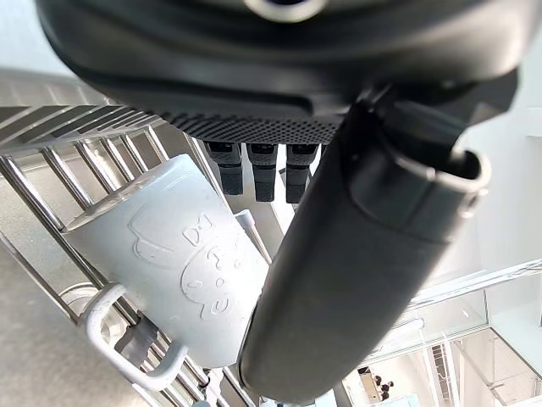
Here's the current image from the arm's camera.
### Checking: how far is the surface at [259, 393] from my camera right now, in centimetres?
Approx. 8.6 cm.

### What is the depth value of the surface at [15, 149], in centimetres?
Approx. 13.0 cm.

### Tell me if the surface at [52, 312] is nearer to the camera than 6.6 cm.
No.

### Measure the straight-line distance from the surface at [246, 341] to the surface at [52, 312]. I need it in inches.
Approx. 4.7 in.

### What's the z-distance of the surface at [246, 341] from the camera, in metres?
Approx. 0.083 m.

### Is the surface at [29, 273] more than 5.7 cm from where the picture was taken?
Yes.

